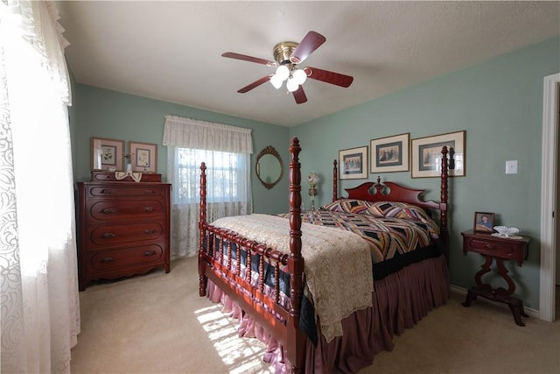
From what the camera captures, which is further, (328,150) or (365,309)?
(328,150)

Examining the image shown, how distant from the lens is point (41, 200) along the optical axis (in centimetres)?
124

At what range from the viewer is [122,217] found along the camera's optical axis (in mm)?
2730

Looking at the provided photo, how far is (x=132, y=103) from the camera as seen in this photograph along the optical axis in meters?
3.28

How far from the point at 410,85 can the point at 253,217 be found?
2.71m

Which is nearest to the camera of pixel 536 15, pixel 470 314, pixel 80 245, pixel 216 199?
pixel 536 15

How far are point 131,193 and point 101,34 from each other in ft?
5.51

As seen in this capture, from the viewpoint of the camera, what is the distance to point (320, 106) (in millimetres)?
3732

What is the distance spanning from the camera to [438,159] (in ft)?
8.96

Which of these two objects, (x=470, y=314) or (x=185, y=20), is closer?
(x=185, y=20)

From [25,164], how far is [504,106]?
12.4 feet

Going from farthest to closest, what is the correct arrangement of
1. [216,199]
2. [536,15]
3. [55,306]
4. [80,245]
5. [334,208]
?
1. [216,199]
2. [334,208]
3. [80,245]
4. [536,15]
5. [55,306]

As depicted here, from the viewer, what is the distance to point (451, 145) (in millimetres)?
2623

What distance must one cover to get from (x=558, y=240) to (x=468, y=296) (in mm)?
1586

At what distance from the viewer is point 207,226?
2385 mm

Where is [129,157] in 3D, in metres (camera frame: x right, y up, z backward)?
(-2.18, 0.43, -3.21)

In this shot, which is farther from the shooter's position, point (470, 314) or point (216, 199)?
point (216, 199)

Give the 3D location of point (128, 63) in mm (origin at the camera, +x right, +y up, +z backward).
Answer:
(-1652, 1343, -2406)

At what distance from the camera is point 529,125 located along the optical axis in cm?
210

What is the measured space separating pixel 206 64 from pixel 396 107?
258 centimetres

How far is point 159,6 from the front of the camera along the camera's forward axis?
1.63m

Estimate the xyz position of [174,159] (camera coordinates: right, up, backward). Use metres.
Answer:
(-1.71, 0.44, -3.60)

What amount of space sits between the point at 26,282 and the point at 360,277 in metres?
1.83
